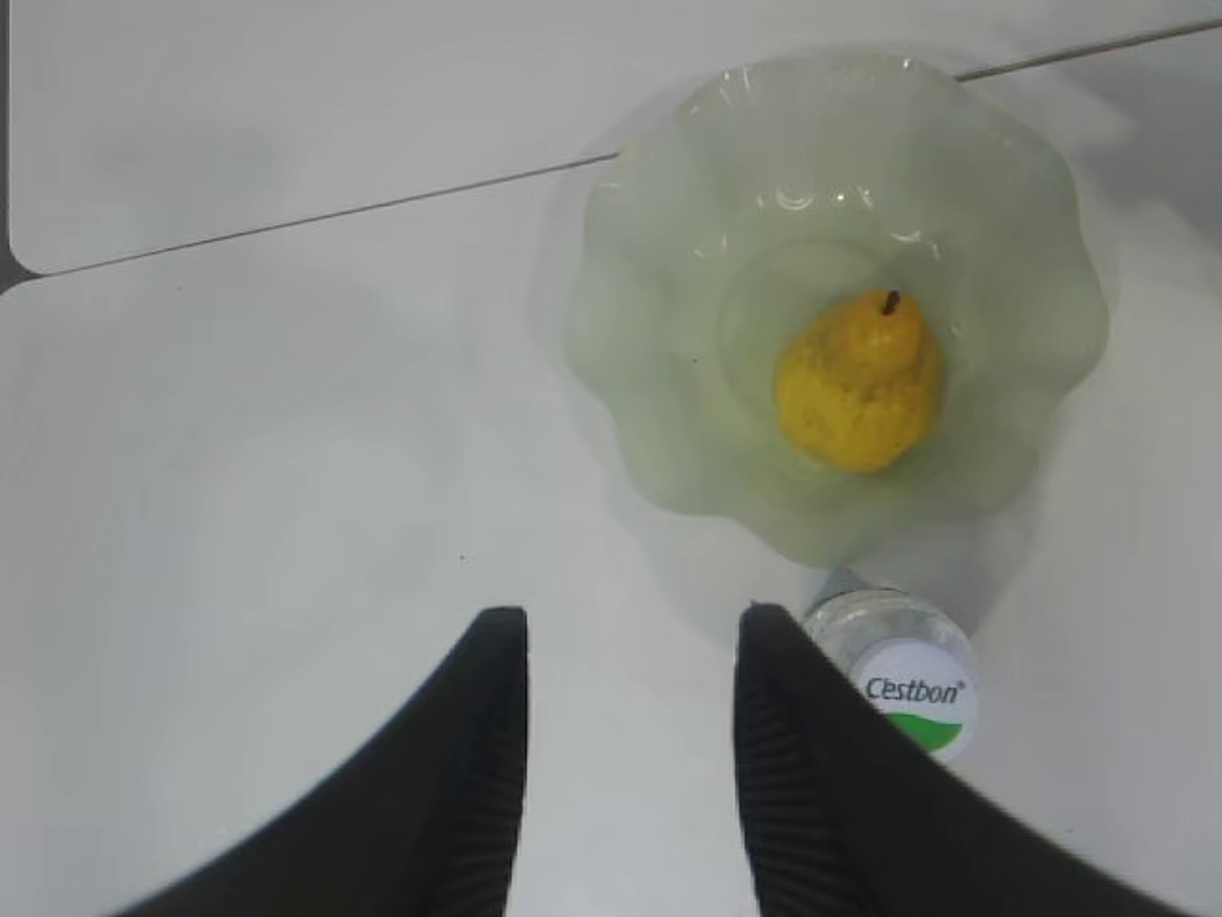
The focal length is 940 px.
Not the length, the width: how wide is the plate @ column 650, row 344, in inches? 8.4 in.
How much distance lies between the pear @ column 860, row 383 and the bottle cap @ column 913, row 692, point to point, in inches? 6.0 in.
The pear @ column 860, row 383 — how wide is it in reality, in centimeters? 7.1 cm.
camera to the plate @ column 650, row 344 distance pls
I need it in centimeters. 43.4 cm.
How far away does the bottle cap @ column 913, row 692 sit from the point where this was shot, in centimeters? 23.8 cm.
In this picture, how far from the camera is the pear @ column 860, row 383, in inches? 14.3 in.
